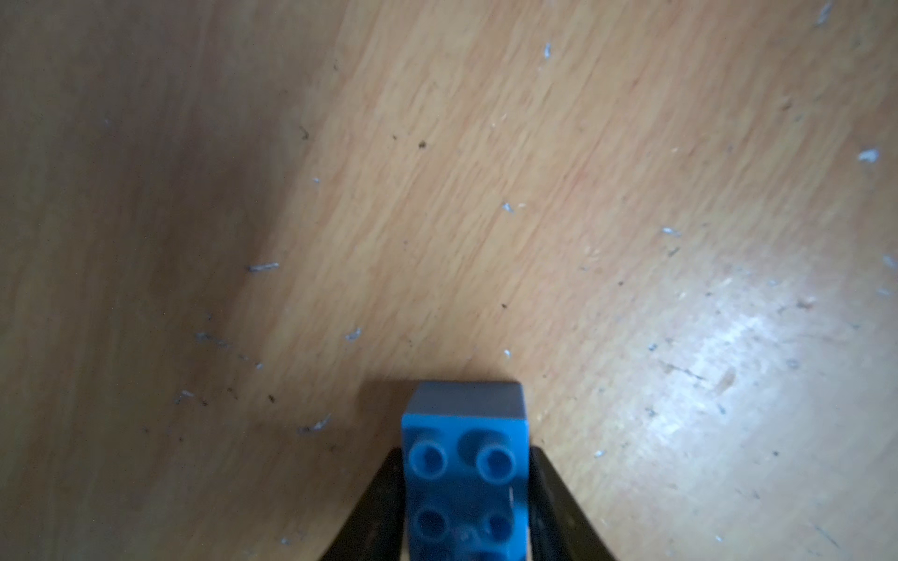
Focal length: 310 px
Say the move that gets the fingers lined up with the light blue brick seen at (x=466, y=408). In centimeters, please. Answer: Right 0.2 cm, up 2.6 cm.
